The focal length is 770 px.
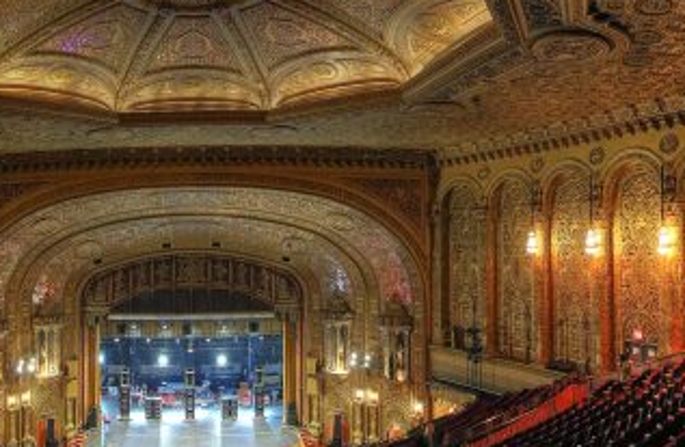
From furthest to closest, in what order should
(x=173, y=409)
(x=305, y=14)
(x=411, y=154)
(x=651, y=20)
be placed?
1. (x=173, y=409)
2. (x=411, y=154)
3. (x=305, y=14)
4. (x=651, y=20)

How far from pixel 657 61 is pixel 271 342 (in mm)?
25769

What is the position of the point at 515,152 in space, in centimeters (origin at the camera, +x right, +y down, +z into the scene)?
(432, -191, 2098)

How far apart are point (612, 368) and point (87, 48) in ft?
43.2

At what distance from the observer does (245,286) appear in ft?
102

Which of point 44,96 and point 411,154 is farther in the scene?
point 411,154

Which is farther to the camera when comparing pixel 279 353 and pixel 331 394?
pixel 279 353

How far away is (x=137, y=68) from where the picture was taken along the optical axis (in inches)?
621

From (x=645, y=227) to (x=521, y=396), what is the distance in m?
4.68

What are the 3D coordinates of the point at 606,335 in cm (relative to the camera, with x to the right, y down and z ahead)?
(563, 240, 1869)

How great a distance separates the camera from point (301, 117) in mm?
17613

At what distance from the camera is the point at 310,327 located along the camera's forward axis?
102ft

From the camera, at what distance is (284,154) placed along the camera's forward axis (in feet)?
74.2

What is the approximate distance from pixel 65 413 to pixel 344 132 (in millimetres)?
16870

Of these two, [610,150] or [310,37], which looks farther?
[610,150]

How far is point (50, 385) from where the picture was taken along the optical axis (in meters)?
27.8

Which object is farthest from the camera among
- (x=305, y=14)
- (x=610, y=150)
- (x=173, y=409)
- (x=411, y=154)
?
(x=173, y=409)

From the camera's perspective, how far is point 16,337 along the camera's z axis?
2539 cm

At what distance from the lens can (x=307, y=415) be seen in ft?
102

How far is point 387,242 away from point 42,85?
12597 mm

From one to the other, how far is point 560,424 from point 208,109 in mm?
9997

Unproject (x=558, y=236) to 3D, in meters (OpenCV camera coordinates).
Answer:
(5.07, 0.24, 20.11)

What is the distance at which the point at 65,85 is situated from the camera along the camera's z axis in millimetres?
15989
